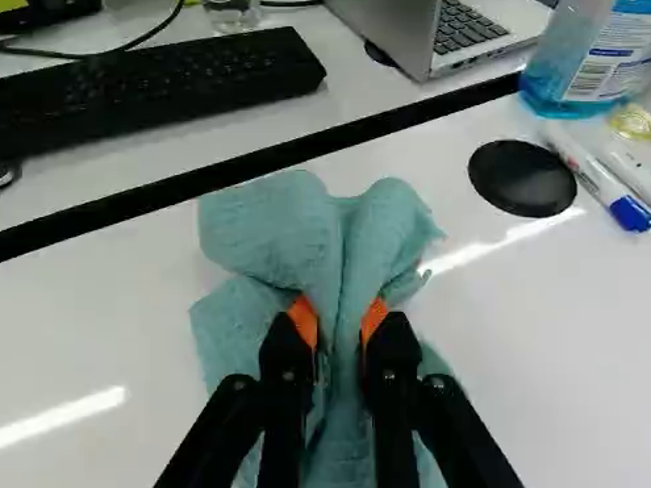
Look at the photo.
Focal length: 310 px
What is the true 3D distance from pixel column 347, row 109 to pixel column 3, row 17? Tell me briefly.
I get 47.3 cm.
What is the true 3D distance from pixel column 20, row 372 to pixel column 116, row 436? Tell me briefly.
I get 8.1 cm.
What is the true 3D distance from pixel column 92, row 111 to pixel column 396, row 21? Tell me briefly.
I get 29.2 cm.
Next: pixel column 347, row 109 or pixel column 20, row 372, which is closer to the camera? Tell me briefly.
pixel column 20, row 372
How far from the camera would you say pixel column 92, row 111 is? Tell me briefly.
Roughly 27.9 cm from the viewpoint.
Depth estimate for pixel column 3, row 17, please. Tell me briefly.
The depth is 40.6 cm.
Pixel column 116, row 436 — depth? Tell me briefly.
It's about 17.9 cm away.
